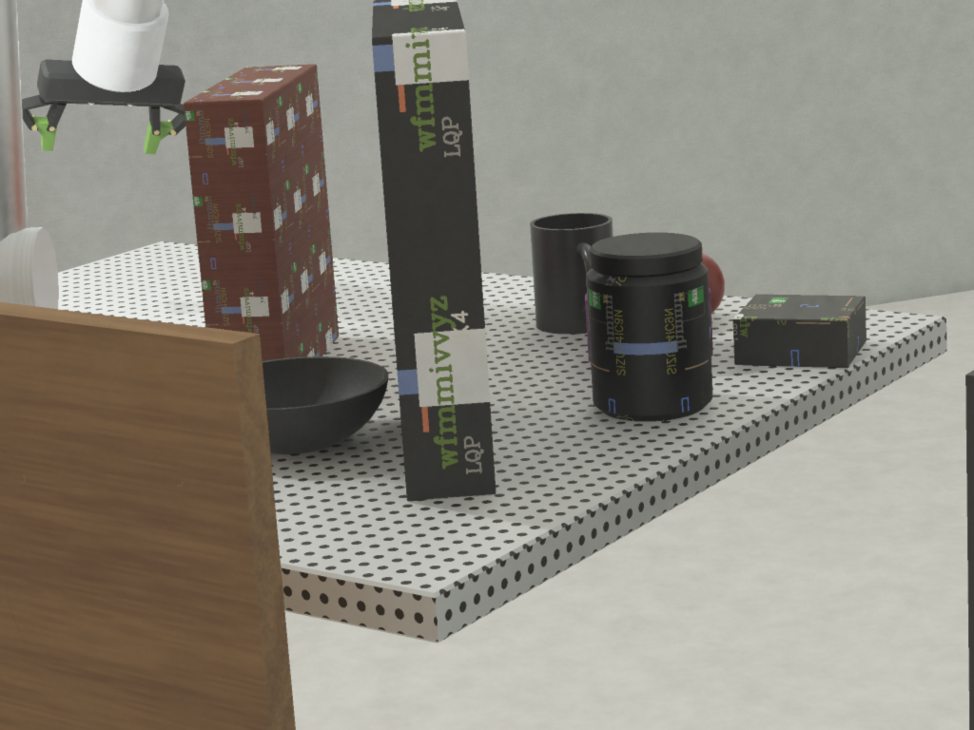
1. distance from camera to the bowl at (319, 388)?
About 1.65 meters from the camera.
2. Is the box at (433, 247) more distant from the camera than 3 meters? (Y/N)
N
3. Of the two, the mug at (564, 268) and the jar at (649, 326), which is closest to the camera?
The jar, by the look of it.
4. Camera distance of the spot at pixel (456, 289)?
It's 1.43 meters away.
